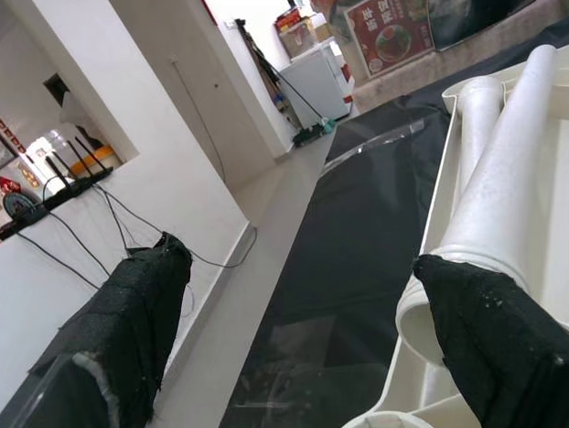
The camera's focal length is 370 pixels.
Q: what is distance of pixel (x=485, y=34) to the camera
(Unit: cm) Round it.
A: 95 centimeters
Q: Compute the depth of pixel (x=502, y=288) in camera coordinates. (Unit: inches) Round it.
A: 3 inches
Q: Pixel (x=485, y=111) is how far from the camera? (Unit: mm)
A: 389 millimeters
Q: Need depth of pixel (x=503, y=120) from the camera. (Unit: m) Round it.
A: 0.26 meters
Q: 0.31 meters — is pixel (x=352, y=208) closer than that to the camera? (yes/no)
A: No
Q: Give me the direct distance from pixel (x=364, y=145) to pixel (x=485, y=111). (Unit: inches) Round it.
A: 9 inches
